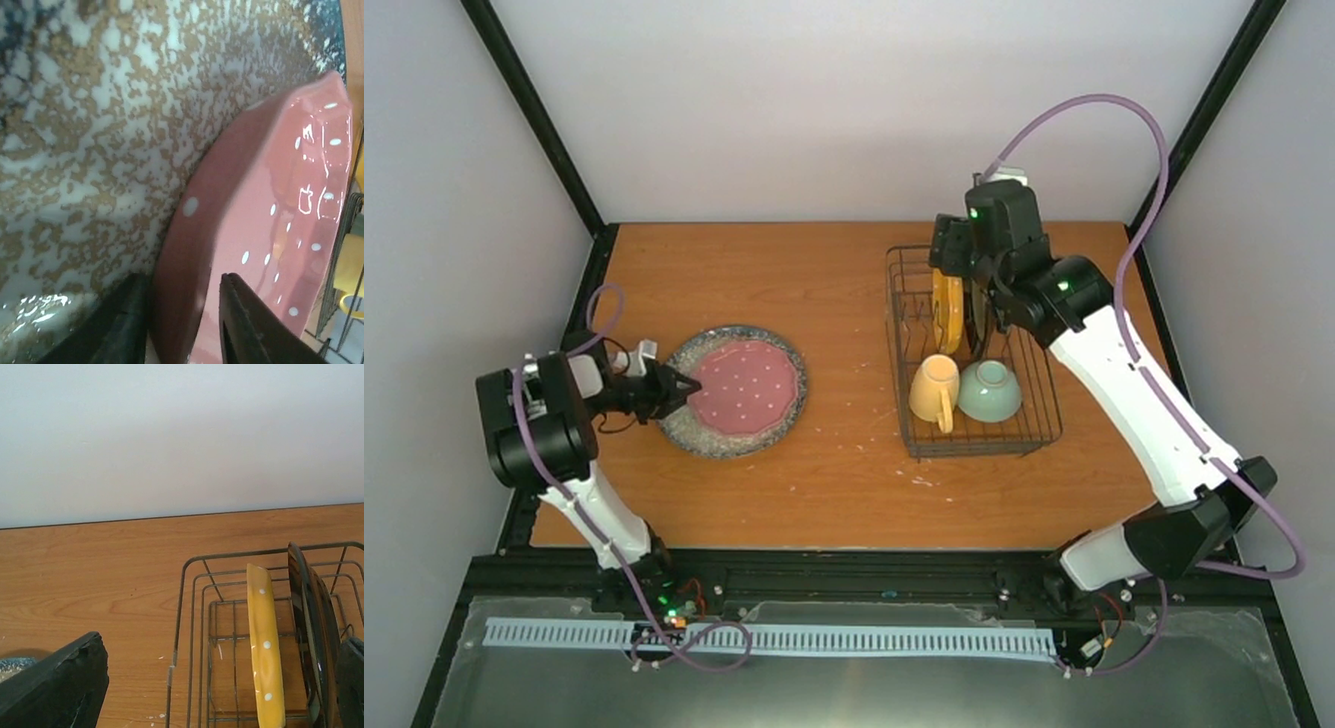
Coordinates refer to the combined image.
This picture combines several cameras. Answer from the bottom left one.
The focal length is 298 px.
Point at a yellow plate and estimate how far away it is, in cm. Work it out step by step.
Position in the image: (264, 652)
Opposite edges: (250, 647), (278, 644)
Apparent span = √((278 - 250)² + (647 - 644)²) = 28 px
Real span ≈ 2.6 cm
Distance = focal length · real span / apparent span = 298 · 2.6 / 28 = 27.7 cm
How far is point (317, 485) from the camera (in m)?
0.55
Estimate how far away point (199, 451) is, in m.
0.50
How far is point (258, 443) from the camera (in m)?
0.48
